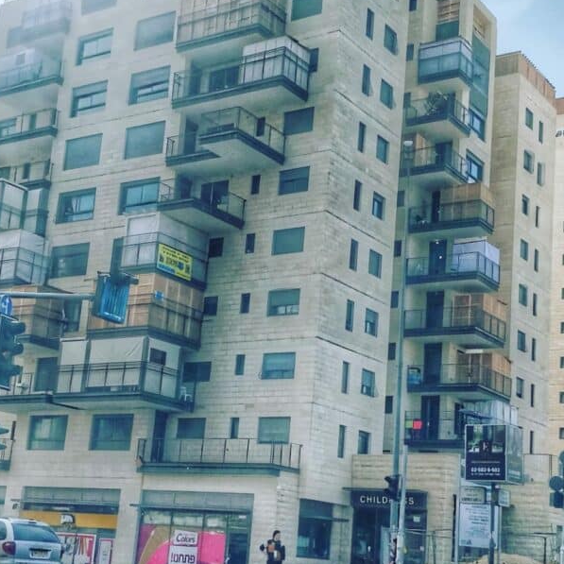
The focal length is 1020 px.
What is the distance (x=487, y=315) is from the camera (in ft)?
150

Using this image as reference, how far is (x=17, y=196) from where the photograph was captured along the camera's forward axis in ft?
153

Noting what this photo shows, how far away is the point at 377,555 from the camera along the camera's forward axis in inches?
1553

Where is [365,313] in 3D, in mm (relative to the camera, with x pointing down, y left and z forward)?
(1269, -3348, 41378)

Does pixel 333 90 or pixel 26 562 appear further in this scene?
pixel 333 90

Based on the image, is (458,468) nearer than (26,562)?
No

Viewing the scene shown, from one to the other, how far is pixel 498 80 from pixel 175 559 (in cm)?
3084

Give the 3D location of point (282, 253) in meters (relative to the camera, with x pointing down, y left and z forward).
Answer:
(-1.11, 0.01, 39.99)

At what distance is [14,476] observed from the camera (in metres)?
43.0

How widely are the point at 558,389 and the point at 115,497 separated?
33.0 meters

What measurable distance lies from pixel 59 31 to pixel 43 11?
1.61 metres

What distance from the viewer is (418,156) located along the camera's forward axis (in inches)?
1825

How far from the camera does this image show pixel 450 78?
4683 centimetres

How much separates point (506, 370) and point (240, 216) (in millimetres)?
14272

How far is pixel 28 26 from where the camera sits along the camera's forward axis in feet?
163

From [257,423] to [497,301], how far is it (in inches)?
569

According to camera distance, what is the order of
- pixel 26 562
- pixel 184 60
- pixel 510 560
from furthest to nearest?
1. pixel 184 60
2. pixel 510 560
3. pixel 26 562

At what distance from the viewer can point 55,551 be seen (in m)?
23.9

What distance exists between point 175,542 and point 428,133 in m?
22.3

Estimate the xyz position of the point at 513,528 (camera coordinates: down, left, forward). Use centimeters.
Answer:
(1041, -975, 4324)

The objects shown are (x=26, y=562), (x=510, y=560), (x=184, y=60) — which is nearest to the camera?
(x=26, y=562)

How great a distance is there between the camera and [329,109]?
4054 cm
